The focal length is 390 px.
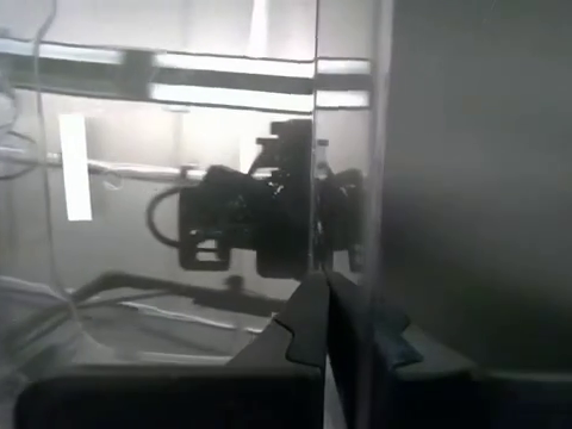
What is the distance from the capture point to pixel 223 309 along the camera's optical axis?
0.540ft

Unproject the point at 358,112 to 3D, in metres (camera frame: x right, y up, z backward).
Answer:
(0.029, 0.041, -0.155)

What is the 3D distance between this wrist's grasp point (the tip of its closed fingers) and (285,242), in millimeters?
55

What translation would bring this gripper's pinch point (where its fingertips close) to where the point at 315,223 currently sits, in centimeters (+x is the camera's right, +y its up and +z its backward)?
(0.0, 1.5, -5.2)

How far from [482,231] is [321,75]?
0.317 feet

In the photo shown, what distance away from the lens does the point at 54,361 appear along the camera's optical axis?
0.164 metres

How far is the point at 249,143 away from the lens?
0.505 ft

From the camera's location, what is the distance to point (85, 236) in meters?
0.156

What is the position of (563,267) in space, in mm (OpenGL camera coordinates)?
(127, -24, -172)

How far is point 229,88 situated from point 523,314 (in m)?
0.164

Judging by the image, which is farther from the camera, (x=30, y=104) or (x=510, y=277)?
(x=510, y=277)

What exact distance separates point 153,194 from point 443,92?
0.126 metres

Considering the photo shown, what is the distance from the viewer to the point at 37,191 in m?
0.153

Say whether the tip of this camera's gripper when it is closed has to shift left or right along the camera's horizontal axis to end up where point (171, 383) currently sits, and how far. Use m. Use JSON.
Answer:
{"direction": "left", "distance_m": 0.023}

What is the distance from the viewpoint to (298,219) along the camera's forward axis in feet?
0.526

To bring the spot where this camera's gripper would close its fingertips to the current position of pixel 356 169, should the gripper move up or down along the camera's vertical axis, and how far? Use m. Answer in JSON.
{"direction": "up", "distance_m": 0.037}

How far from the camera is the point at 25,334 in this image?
162 mm

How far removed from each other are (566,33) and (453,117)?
58mm

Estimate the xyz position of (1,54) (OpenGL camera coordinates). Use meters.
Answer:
(-0.106, 0.060, -0.144)

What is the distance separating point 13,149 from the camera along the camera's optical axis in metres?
0.150

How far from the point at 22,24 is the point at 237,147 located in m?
0.090

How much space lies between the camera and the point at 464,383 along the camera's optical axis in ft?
0.127

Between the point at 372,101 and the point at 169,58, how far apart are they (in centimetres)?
8.1
